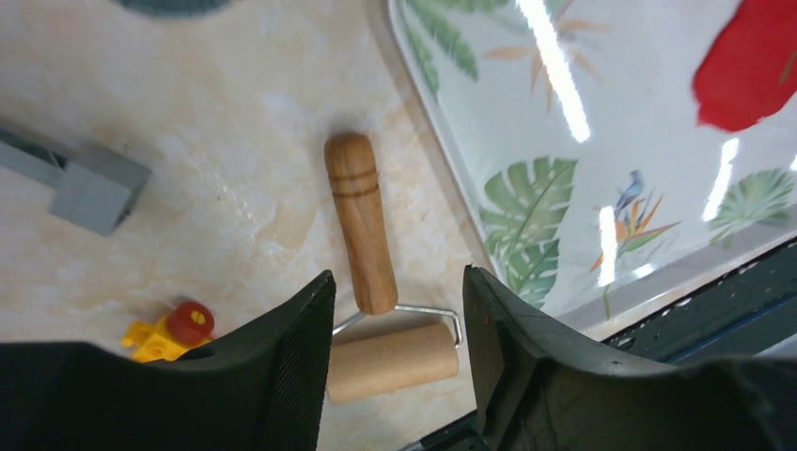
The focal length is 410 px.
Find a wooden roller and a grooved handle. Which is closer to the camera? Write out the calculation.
Wooden roller: pixel (391, 362), depth ≈ 28.6 cm
Grooved handle: pixel (350, 159), depth ≈ 22.1 cm
Compare the depths: 22.1 < 28.6
Closer to the camera: grooved handle
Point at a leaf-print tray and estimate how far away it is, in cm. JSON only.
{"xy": [626, 182], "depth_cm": 28.8}
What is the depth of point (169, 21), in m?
0.201
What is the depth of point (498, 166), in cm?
26.6
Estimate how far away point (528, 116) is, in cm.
25.4
